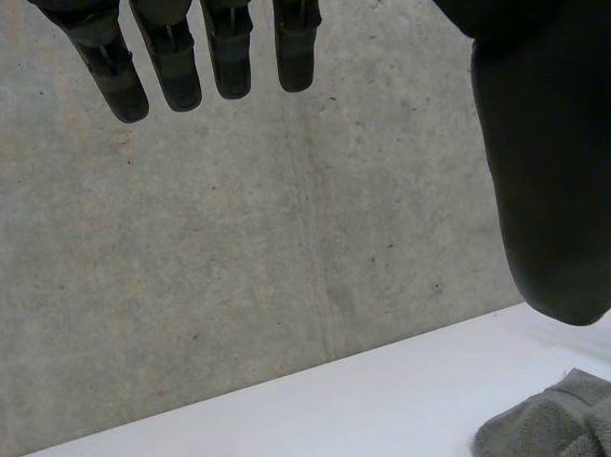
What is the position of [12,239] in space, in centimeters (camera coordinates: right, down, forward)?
(-39.9, 1.5, 57.8)

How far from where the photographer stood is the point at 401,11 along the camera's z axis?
0.711 metres

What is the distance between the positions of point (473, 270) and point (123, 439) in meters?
0.633

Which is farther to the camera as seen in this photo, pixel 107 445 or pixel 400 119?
pixel 400 119

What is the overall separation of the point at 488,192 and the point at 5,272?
2.567 feet

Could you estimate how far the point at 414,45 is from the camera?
72.2cm

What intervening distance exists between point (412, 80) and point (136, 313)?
0.584 metres

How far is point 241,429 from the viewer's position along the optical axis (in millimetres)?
559

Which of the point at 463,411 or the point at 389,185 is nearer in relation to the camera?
the point at 463,411

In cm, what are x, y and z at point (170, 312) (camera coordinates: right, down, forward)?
(-20.3, 12.7, 63.9)

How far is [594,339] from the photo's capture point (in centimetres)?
62.8

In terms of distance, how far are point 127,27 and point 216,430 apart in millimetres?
572

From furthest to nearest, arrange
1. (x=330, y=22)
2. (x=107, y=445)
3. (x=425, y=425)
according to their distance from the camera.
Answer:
1. (x=330, y=22)
2. (x=107, y=445)
3. (x=425, y=425)

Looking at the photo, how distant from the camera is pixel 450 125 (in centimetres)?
74.9

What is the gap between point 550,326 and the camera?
0.691 metres

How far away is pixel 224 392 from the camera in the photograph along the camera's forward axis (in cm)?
66.7

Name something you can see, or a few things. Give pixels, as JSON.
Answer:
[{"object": "towel", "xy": [574, 432]}]

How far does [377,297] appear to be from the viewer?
2.398ft
